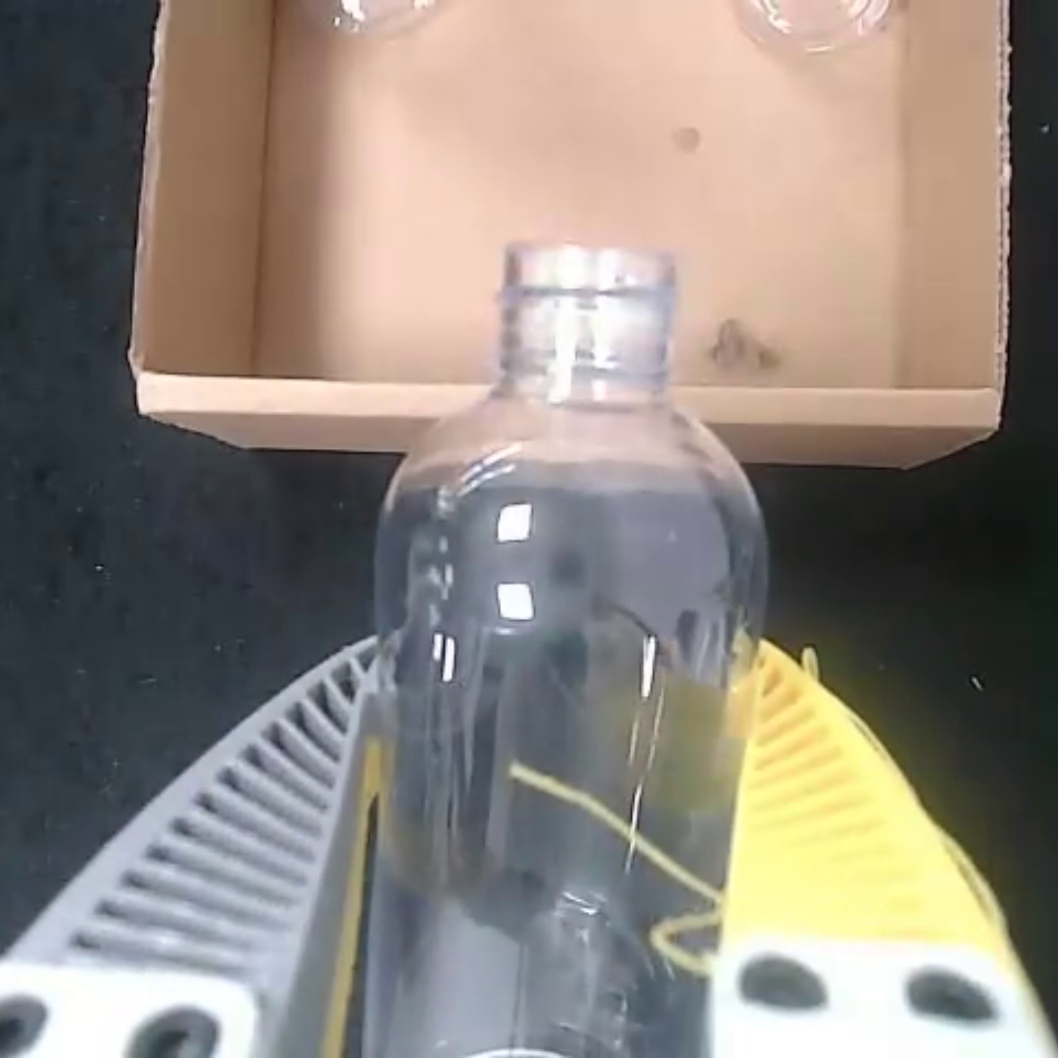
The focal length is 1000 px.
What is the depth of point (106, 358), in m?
0.247
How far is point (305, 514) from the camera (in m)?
0.237
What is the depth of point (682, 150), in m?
0.238
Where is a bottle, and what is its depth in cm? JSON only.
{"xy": [567, 754], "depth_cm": 9.9}
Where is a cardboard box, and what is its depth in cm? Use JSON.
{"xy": [338, 181], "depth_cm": 24.6}
